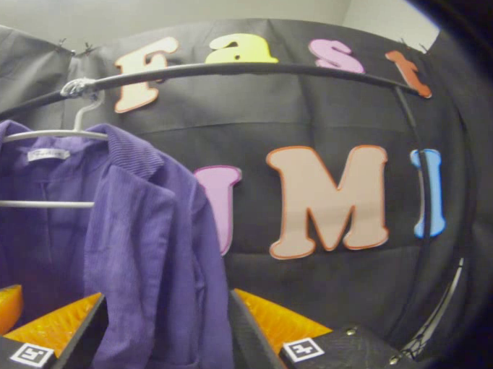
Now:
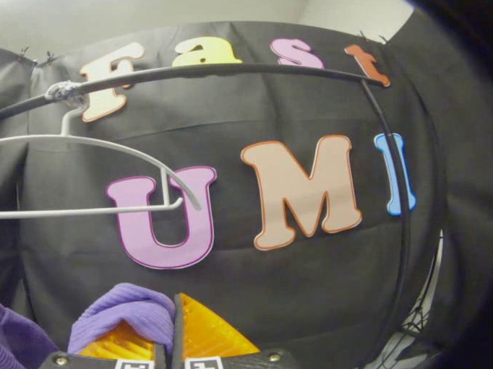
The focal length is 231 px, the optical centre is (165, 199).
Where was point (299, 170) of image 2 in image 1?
[328, 179]
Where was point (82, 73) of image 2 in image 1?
[117, 65]
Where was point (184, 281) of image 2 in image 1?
hidden
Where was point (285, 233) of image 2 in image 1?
[304, 244]
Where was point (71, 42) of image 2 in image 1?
[109, 33]
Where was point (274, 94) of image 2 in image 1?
[309, 97]
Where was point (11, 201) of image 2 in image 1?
[37, 189]
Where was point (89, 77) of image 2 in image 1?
[123, 69]
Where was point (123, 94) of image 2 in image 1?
[155, 88]
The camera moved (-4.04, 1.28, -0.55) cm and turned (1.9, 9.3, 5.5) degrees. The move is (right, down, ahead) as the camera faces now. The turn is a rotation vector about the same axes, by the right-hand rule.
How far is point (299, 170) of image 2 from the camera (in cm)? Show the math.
Match in image 1: (328, 179)
Lens distortion: too large to triangulate
Depth ~ 52.5 cm
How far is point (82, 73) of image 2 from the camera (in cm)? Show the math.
Match in image 1: (117, 65)
Lens distortion: too large to triangulate
Depth ~ 74.8 cm
